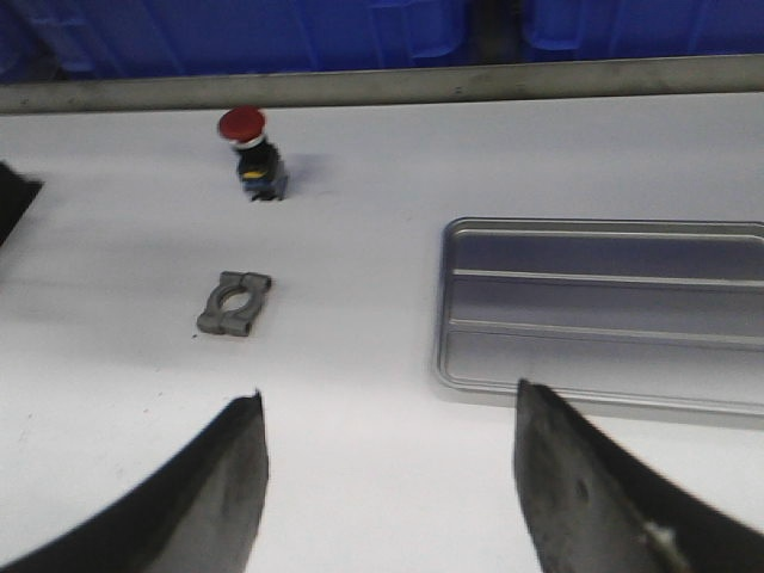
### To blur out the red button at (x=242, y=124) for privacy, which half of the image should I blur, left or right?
left

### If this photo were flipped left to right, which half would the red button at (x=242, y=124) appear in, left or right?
right

